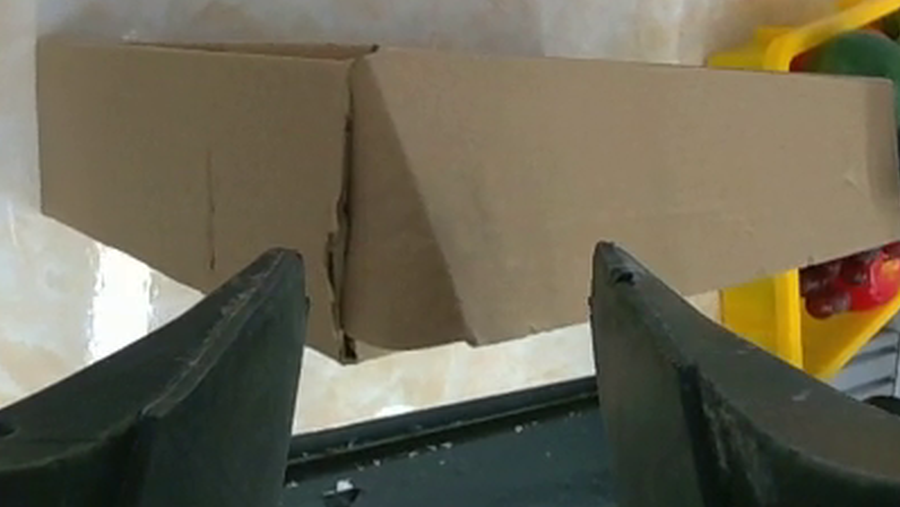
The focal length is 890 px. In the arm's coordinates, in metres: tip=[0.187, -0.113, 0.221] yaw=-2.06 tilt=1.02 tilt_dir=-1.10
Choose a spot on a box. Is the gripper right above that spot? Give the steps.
Box: at (444, 186)
Going straight down, the gripper lands at: (251, 219)
Error right in the picture ≈ 0.019 m
Error up in the picture ≈ 0.010 m
Picture right, in the arm's axes = (cos(yaw), sin(yaw)) = (cos(-2.06), sin(-2.06)) = (-0.470, -0.883)
Picture up, in the arm's axes = (-sin(yaw), cos(yaw)) = (0.883, -0.470)
Move = error right * picture right + error up * picture up = 0.019 * (-0.470, -0.883) + 0.010 * (0.883, -0.470) = (0.000, -0.021) m
Goal = tip + move = (0.187, -0.113) + (0.000, -0.021) = (0.187, -0.134) m
Distance to move = sqrt(0.000^2 + (-0.021)^2) = 0.021 m
Lined up (within 0.02 m)? 0.021 >= 0.02, so no
